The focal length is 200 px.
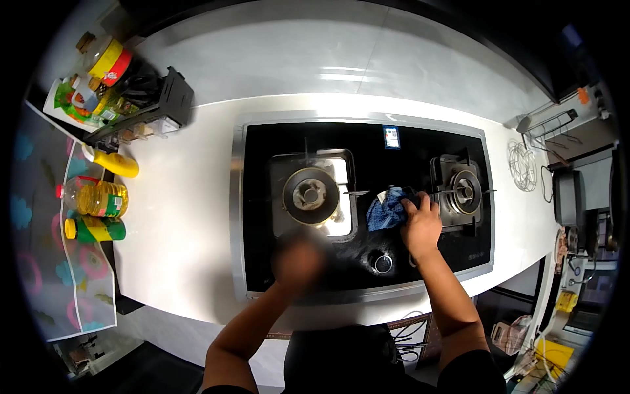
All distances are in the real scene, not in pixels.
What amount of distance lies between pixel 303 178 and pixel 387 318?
41.2 centimetres

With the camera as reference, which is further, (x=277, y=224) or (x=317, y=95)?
(x=317, y=95)

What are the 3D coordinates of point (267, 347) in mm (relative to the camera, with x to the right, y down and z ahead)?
(-329, 998, 1036)

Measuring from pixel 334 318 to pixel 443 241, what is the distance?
0.353 metres

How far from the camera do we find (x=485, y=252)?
0.455 meters

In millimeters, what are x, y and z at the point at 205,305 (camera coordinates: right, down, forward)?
(-294, 287, 417)

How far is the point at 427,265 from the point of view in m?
0.326

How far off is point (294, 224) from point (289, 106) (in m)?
0.294

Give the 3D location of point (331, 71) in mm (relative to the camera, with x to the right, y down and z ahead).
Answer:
(33, -291, 405)

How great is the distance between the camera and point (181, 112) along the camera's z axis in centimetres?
36.6

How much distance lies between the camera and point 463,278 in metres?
0.471

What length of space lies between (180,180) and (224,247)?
21.1 cm

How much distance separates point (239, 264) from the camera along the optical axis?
43.0 centimetres

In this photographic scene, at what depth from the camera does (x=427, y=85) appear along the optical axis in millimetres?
412

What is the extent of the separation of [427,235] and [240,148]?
46.0cm

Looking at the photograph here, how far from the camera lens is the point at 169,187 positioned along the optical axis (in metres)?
0.438

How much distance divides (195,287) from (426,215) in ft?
1.856

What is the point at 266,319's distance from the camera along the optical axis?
0.332 meters

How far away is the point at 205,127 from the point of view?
469mm
